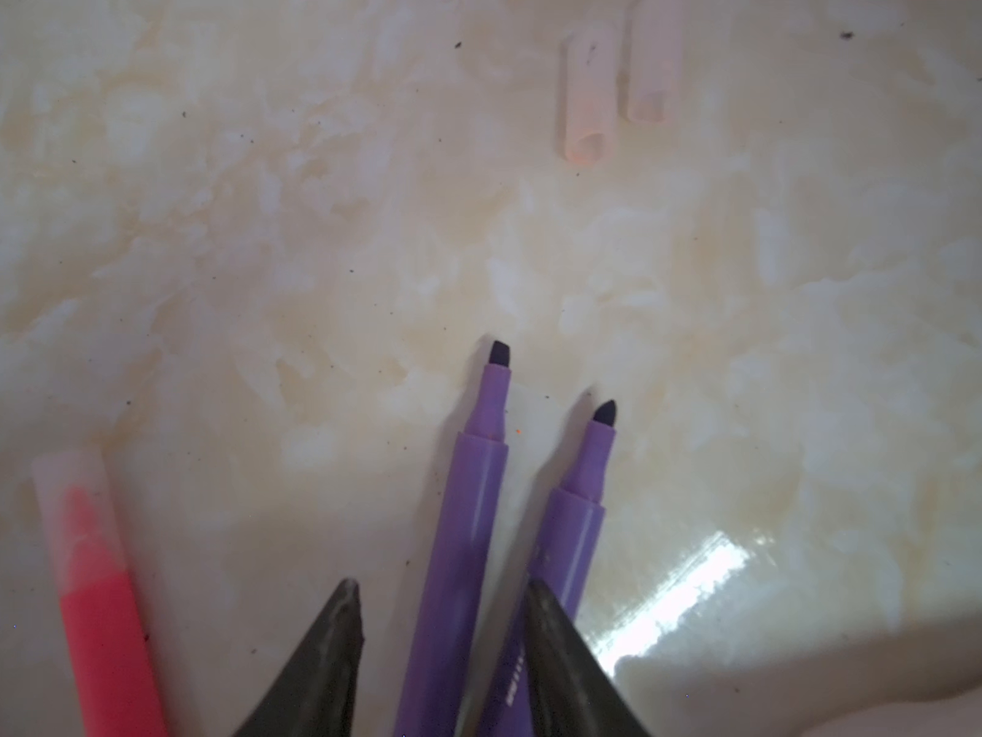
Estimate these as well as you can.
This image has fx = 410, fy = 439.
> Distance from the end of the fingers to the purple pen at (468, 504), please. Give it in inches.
1.0 in.
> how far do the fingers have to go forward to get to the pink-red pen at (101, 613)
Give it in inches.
Estimated 0.5 in.
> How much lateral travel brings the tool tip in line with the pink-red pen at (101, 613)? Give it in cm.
Probably 9.0 cm to the left.
